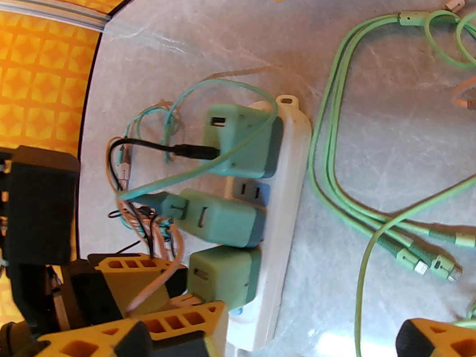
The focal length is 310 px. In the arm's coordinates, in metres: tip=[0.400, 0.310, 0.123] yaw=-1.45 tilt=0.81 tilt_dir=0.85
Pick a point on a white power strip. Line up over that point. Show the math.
White power strip: at (285, 223)
Where the gripper would land: (370, 266)
Error right in the picture ≈ -0.052 m
Error up in the picture ≈ 0.030 m
Picture right, in the arm's axes = (cos(yaw), sin(yaw)) = (cos(-1.45), sin(-1.45)) = (0.121, -0.993)
Picture up, in the arm's axes = (-sin(yaw), cos(yaw)) = (0.993, 0.121)
Move = error right · picture right + error up · picture up = -0.052 · (0.121, -0.993) + 0.030 · (0.993, 0.121) = (0.023, 0.055) m
New position = tip + move = (0.400, 0.310) + (0.023, 0.055) = (0.423, 0.365) m
Distance to move = √(0.023² + 0.055²) = 0.060 m
Lined up already (within 0.02 m)? 0.060 ≥ 0.02, so no
